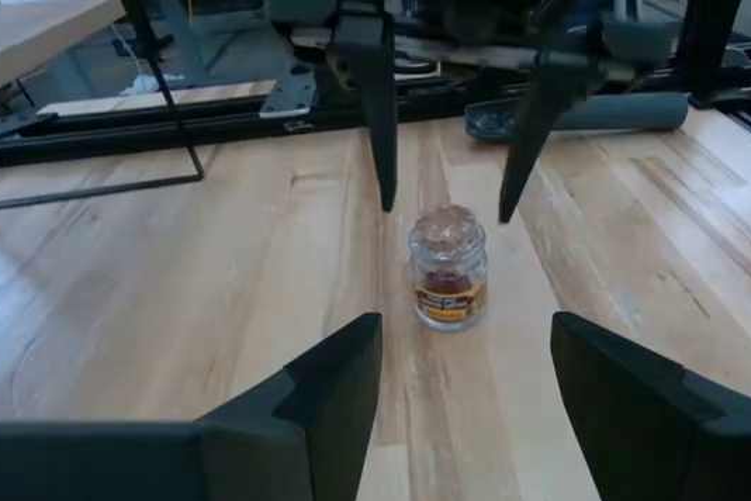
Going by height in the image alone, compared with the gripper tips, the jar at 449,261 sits higher.
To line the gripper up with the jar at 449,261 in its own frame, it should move 0.2 cm to the left and 2.3 cm down.
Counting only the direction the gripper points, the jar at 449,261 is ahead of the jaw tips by 11.4 cm.
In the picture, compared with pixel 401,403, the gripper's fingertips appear higher.
